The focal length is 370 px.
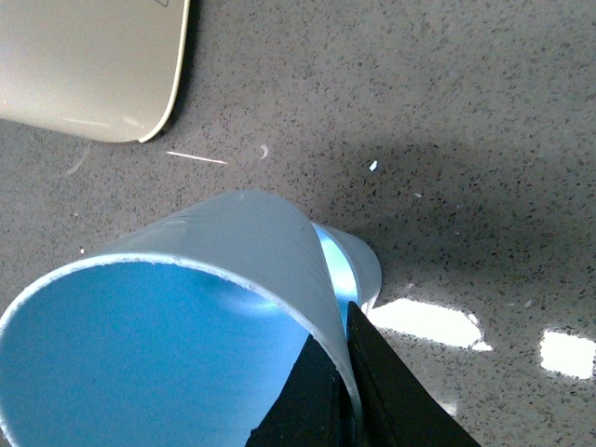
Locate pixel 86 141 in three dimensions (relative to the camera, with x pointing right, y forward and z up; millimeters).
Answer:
(-209, 361, 85)

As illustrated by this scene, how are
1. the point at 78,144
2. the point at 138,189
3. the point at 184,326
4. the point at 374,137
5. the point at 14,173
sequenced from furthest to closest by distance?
the point at 14,173
the point at 78,144
the point at 138,189
the point at 374,137
the point at 184,326

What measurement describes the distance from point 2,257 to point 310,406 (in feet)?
1.664

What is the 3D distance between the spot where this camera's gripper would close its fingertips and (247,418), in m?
0.051

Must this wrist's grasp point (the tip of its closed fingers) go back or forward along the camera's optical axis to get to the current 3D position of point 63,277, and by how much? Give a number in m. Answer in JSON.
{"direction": "back", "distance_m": 0.022}

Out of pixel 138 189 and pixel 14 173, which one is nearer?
pixel 138 189

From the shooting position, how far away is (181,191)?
1.020 feet

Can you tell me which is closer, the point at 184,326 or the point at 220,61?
the point at 184,326

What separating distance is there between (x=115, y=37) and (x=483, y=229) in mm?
260

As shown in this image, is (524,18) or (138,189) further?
(138,189)

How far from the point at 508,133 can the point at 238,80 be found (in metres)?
0.192

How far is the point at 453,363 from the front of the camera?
0.725ft

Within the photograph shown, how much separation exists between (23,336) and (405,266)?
0.199 meters

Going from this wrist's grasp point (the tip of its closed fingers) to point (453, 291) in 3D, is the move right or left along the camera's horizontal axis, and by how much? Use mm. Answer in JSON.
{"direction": "right", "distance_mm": 84}

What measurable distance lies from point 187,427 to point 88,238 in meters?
0.309

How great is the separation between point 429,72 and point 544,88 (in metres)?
0.062

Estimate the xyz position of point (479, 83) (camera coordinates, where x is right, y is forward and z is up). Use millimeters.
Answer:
(104, 213, 84)

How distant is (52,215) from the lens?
387 millimetres

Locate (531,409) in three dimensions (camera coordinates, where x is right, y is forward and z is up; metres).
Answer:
(0.129, 0.204, -0.101)

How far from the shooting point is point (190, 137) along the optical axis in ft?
1.004

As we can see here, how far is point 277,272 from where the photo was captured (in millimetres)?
77

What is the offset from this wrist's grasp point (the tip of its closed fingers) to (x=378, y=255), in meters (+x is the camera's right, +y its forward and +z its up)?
(0.044, 0.139, 0.005)

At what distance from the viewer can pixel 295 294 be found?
0.073 metres

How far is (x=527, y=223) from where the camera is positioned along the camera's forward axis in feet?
0.667

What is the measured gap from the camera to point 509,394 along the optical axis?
0.208m

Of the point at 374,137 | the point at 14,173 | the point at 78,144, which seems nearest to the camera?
the point at 374,137

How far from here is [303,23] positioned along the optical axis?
0.261m
